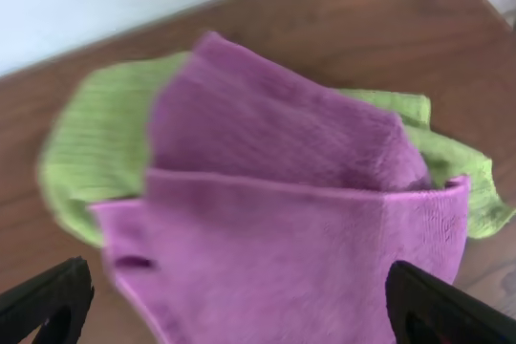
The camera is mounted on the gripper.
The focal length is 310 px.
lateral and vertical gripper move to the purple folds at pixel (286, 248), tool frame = 0.031 m right, 0.053 m down
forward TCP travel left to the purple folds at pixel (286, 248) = 0.083 m
